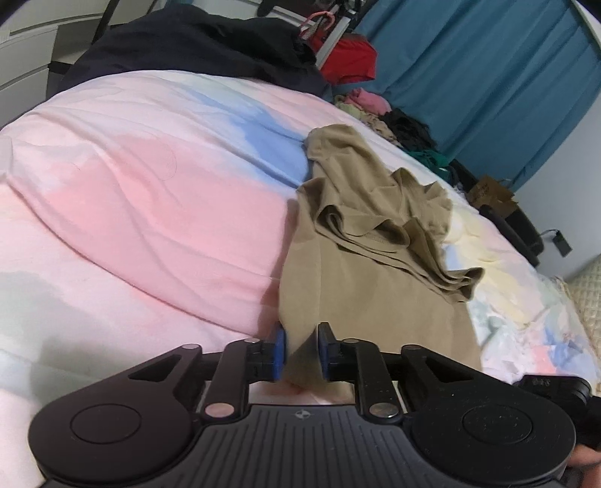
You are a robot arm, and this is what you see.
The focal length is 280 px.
<question>Compared to the point at column 129, row 155, how much farther from the lens is the point at column 303, row 101, in cm?</question>
<answer>30.8 cm.</answer>
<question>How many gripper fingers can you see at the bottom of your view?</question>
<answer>Two gripper fingers are visible.</answer>
<question>between the crumpled tan fabric garment located at column 370, row 270 and the point at column 537, row 250 which is further from camera</question>
<answer>The point at column 537, row 250.</answer>
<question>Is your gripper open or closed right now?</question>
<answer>Partly open</answer>
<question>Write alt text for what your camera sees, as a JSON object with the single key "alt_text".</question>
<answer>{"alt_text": "A black two-fingered gripper in front of a crumpled tan garment on a pastel tie-dye bedspread, with more clothes and a blue curtain in the background."}</answer>
<question>Depth of the point at column 438, row 261 from the viewer, in cm?</question>
<answer>28.5 cm.</answer>
<question>What's the camera depth reading for the teal curtain located at column 488, row 75, in cm?</question>
<answer>112.7 cm.</answer>
